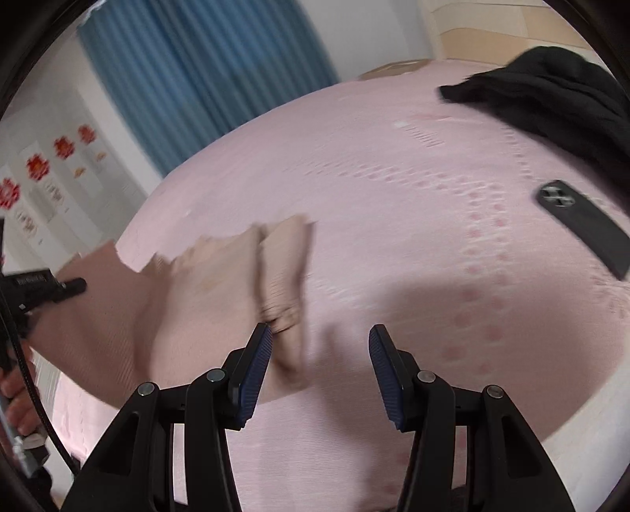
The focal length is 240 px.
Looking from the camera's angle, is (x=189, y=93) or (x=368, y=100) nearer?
(x=368, y=100)

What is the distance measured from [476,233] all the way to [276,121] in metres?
1.011

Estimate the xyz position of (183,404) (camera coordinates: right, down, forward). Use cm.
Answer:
(-4.5, 4.5, 6.2)

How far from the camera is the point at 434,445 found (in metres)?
0.042

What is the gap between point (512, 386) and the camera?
0.103 metres

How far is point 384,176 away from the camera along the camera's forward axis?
0.305m

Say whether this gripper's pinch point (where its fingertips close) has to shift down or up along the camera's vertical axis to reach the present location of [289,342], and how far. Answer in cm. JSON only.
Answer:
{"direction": "down", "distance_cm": 2.5}

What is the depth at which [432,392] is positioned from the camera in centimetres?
6.2

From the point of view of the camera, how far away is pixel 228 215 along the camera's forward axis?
41.6 cm

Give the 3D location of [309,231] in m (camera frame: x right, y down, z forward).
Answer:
(-0.012, -0.043, 0.284)

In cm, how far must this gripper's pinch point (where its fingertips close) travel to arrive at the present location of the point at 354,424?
6.8

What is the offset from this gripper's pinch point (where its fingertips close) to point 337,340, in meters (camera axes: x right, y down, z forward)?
(0.012, 0.019, 0.051)

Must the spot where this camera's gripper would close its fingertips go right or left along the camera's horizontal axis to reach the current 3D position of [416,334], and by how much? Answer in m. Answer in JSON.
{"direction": "right", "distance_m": 0.067}

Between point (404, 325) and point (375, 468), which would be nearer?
point (375, 468)

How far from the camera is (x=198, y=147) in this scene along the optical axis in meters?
1.860

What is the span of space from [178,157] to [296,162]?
2.094 metres

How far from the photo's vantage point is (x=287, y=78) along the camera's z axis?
5.202 feet

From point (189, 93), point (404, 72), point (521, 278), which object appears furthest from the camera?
point (189, 93)

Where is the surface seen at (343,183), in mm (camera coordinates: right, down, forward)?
(34, -120, 330)

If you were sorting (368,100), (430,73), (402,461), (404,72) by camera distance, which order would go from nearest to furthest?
1. (402,461)
2. (368,100)
3. (430,73)
4. (404,72)

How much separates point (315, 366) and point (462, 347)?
108mm

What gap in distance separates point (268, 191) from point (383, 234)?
0.842 feet

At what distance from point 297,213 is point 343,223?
3.00 inches

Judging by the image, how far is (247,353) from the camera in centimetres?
8.8

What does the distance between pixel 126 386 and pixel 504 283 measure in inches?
14.18

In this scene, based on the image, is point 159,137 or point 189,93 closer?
point 189,93

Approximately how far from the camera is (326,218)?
0.289m
